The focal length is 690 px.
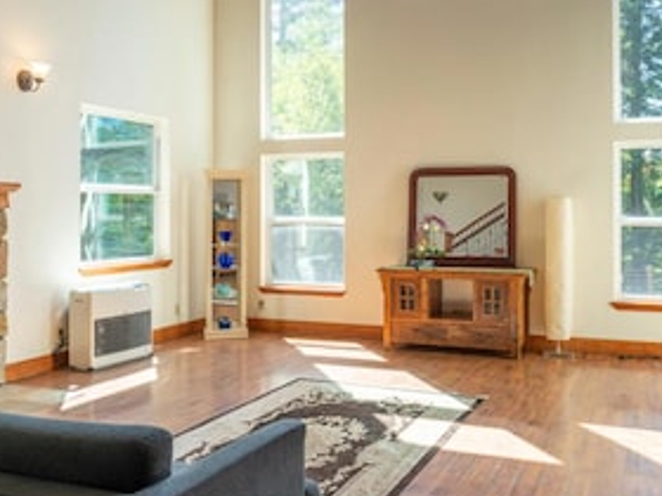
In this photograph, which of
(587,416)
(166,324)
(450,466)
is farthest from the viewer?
(166,324)

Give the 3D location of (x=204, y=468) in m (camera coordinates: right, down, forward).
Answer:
(-0.31, 0.55, 1.82)

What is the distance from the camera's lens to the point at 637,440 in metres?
3.86

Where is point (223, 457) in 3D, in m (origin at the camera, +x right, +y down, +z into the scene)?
(-0.27, 0.54, 1.89)

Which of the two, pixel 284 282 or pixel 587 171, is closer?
pixel 587 171

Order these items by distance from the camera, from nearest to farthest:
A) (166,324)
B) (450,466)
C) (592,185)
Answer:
1. (450,466)
2. (592,185)
3. (166,324)

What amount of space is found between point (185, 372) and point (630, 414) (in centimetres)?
337

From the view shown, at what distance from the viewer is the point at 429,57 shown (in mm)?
6610

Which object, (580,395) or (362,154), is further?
(362,154)

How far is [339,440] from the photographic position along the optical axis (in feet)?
13.1

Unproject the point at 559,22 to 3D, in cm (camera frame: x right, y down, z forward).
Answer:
(211, -208, 605)

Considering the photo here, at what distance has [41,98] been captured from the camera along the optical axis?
18.7 ft

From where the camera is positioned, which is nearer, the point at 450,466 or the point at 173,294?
the point at 450,466

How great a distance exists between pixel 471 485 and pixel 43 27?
15.6 feet

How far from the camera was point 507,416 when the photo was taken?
4.37 meters

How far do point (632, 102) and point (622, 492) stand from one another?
390 centimetres

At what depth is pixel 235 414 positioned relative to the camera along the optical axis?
4.52m

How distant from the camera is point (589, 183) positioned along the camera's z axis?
19.7ft

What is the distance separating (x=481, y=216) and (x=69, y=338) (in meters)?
3.72

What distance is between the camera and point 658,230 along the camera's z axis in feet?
19.3

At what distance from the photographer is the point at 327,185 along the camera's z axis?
728cm

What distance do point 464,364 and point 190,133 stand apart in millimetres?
3700

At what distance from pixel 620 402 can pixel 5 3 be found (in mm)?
5326
